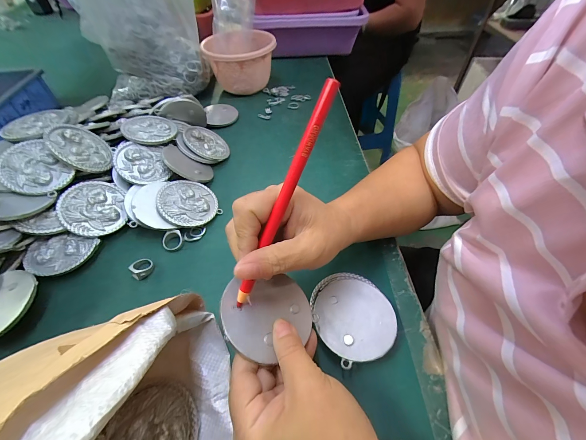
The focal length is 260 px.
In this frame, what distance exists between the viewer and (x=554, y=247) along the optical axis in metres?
0.153

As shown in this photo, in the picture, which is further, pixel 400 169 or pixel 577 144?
pixel 400 169

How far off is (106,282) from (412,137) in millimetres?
1017

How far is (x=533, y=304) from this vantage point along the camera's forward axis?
0.516 feet

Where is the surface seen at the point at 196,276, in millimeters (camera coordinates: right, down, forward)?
(-112, 65, 303)

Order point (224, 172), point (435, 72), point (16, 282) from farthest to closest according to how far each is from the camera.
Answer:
point (435, 72) → point (224, 172) → point (16, 282)

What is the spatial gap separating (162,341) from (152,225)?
0.199 m

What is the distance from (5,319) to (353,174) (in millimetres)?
425

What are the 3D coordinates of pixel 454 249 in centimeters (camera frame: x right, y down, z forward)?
(13.5, 2.4, 22.0)

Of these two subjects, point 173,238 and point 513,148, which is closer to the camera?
point 513,148

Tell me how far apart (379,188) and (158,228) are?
10.23 inches

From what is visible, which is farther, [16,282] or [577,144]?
[16,282]

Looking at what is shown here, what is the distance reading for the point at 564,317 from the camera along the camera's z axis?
0.145 metres

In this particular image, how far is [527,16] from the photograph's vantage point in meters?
1.003

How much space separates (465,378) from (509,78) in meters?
0.216

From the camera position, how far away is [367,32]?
0.775 m

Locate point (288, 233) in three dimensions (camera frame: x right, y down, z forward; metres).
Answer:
(-0.003, 0.010, 0.197)

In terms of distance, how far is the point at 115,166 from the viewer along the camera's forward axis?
34.5 cm

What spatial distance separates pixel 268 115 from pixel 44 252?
0.396m

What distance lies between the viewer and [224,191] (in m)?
0.386

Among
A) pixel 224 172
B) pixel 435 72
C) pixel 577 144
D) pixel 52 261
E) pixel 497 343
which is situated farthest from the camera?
pixel 435 72

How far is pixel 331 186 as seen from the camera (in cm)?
38.4

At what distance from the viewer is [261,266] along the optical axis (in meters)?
0.174
